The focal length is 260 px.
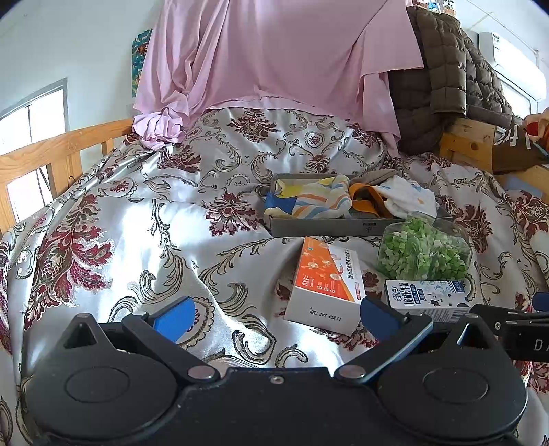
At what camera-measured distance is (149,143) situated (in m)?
0.648

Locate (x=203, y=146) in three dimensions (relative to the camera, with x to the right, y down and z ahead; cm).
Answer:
(-20.0, -24.4, 64.6)

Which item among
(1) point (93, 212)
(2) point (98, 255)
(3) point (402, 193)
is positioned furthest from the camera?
(3) point (402, 193)

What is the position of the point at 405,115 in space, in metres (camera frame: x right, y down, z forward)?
(0.462, -0.441, 0.773)

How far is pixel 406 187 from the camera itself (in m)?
0.420

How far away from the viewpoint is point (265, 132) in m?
0.732

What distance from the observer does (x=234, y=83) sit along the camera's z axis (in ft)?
3.125

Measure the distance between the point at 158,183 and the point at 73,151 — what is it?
0.299 meters

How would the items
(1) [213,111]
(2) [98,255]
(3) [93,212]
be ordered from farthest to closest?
(1) [213,111], (3) [93,212], (2) [98,255]

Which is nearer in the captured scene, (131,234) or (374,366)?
(374,366)

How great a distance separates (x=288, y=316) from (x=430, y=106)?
838 mm

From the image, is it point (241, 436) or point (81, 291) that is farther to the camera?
point (81, 291)

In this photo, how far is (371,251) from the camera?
38.7cm

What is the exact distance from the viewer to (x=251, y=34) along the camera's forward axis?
0.864 metres

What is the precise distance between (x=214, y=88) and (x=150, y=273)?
3.156 feet

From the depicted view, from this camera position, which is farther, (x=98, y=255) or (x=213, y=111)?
(x=213, y=111)

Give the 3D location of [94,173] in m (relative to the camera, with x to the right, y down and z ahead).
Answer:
(-0.436, -0.151, 0.483)

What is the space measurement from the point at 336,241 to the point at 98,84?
144.5cm

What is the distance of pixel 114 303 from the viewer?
0.222 metres

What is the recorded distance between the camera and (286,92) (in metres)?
0.990

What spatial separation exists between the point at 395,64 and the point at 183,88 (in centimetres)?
88.3

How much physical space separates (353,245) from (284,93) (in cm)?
87.0

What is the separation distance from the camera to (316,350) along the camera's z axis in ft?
0.715
